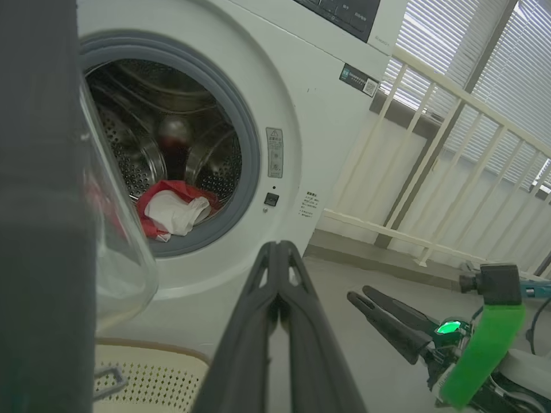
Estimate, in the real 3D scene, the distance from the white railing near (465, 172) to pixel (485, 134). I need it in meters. 0.240 m
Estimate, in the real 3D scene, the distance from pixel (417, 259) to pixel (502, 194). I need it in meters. 0.688 m
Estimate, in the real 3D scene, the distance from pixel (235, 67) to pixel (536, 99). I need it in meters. 1.977 m
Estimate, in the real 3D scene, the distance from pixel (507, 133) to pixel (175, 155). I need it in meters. 1.842 m
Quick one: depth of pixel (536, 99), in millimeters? 1527 mm
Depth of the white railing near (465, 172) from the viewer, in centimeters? 165.2 cm
